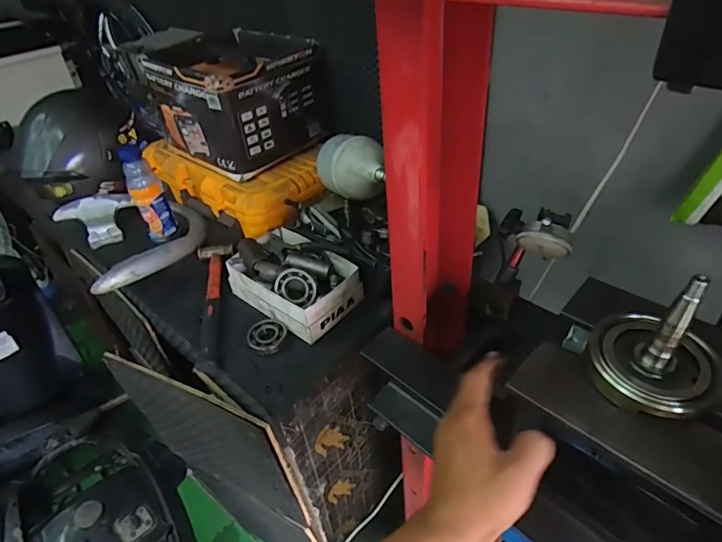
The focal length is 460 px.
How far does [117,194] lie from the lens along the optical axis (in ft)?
3.532

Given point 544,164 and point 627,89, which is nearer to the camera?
point 627,89

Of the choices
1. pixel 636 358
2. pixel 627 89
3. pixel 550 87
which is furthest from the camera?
pixel 550 87

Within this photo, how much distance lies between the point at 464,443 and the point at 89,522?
3.087ft

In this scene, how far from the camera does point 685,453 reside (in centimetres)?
33.7

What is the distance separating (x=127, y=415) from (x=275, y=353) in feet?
3.702

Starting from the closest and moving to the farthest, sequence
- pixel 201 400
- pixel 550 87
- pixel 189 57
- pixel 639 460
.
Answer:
pixel 639 460, pixel 550 87, pixel 201 400, pixel 189 57

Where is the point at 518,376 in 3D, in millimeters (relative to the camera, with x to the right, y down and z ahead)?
(136, 91, 393)

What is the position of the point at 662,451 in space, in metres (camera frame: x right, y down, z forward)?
(0.224, 0.134, 0.340)

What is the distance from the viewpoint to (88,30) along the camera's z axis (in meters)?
1.487

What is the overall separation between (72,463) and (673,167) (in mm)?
1801

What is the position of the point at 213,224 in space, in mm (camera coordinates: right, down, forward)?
(-335, -105, 1041)

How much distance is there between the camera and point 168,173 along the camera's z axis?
1089 millimetres

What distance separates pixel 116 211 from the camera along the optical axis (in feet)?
3.526

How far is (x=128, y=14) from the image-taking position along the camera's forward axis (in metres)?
1.313

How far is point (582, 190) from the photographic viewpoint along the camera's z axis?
0.699 meters

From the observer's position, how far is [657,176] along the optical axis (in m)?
0.666

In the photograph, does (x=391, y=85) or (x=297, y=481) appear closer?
(x=391, y=85)

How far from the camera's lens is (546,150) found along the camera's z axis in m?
0.718

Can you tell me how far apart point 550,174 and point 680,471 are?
499 mm

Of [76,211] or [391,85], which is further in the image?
[76,211]

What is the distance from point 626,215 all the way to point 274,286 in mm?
572

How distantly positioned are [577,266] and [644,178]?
183 millimetres
